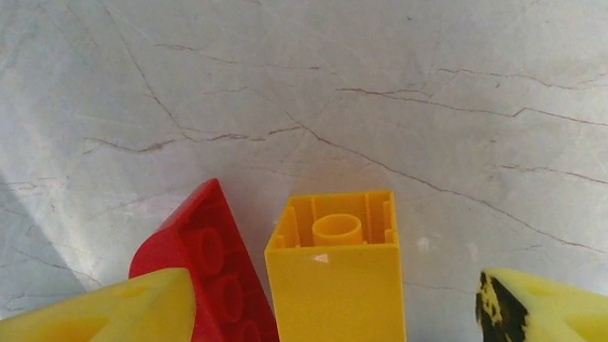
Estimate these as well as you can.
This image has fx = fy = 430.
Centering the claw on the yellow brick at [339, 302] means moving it 0.1 centimetres to the right and 0.8 centimetres down.
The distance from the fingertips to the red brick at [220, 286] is 3.9 centimetres.
